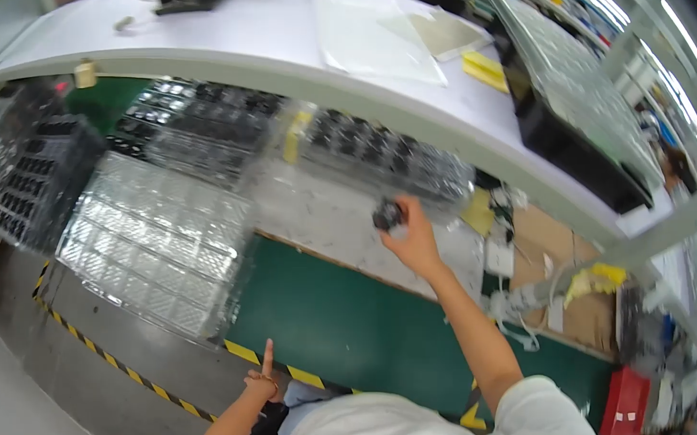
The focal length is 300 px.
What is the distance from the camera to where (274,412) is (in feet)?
1.684

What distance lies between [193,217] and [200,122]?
0.294 meters

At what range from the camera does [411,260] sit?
43.4 centimetres

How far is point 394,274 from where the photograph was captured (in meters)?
0.675

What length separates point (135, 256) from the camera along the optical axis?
49.9 centimetres

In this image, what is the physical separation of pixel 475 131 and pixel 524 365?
0.759 metres

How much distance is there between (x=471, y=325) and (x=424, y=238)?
14.8cm

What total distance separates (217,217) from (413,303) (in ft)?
1.571

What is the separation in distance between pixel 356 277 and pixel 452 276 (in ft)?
0.944

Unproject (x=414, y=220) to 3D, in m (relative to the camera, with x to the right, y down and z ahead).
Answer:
(0.102, 0.003, 0.443)

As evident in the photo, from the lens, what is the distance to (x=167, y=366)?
1.153 m

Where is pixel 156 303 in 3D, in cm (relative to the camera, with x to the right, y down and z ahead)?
(-37.5, 16.2, 47.1)

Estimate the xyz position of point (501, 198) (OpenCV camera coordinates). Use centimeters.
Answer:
(51.6, -7.5, 89.7)

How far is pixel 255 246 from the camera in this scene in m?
0.666

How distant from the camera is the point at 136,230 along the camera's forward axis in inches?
20.45

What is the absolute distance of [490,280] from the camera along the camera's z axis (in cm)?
75.4

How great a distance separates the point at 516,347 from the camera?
0.712 meters

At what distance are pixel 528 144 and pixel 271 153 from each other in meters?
0.669
